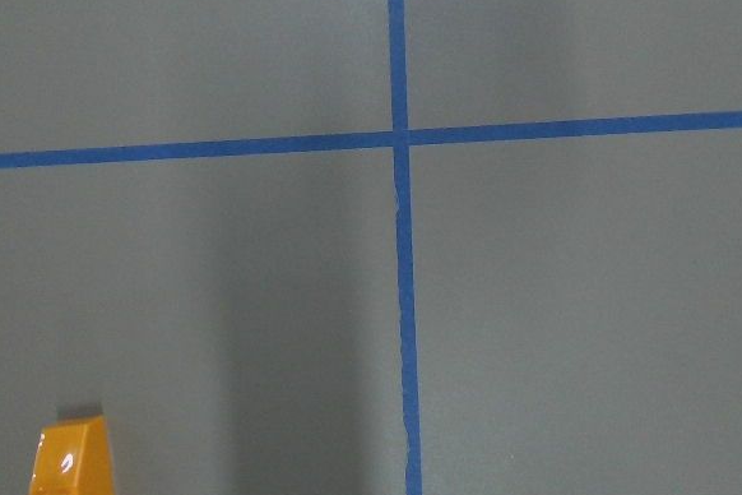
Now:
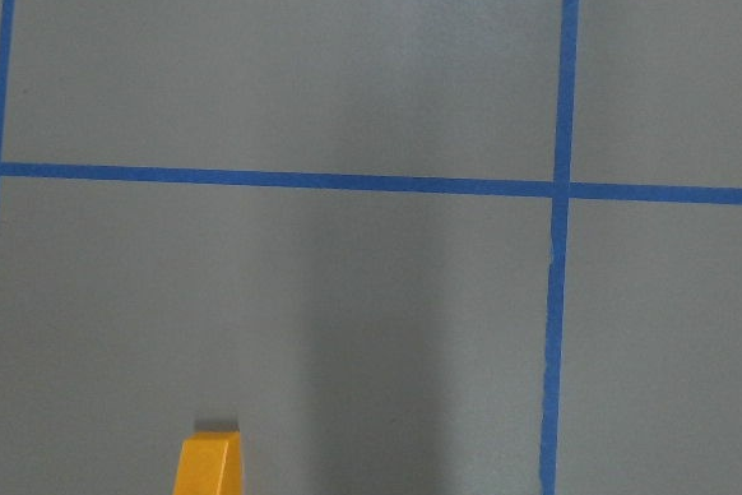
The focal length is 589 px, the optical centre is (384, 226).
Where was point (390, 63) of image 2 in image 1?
[222, 26]
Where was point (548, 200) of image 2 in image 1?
[390, 150]
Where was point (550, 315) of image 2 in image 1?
[400, 263]
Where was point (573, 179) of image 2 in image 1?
[410, 126]
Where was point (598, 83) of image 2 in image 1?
[426, 30]
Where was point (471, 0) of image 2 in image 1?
out of view
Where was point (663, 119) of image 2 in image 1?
[491, 59]
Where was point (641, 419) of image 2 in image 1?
[497, 355]
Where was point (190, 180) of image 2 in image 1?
[30, 164]
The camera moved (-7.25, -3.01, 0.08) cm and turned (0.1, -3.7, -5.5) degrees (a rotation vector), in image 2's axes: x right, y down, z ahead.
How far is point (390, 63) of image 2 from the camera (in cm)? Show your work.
Same point in image 1: (222, 26)
Lens distortion: small
With the camera's turn undone = (222, 26) rotated by (-0.1, 3.7, 5.5) degrees = (282, 17)
Parallax in x = 282 − 390 = -108 px
Pixels from centre = 282 − 384 = -102 px
Depth = (focal length × move right − pixels from centre × move ahead) / parallax = (589 × (-7.25) − (-102) × 0.08) / (-108) = (-4270.25 − (-8.16)) / (-108) = -4262.09 / (-108) = 39.5 cm
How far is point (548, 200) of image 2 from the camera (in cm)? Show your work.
Same point in image 1: (390, 150)
Lens distortion: small
With the camera's turn undone = (390, 150) rotated by (-0.1, 3.7, 5.5) degrees = (435, 154)
Parallax in x = 435 − 548 = -113 px
Pixels from centre = 435 − 384 = 51 px
Depth = (focal length × move right − pixels from centre × move ahead) / parallax = (589 × (-7.25) − 51 × 0.08) / (-113) = (-4270.25 − 4.08) / (-113) = -4274.33 / (-113) = 37.8 cm
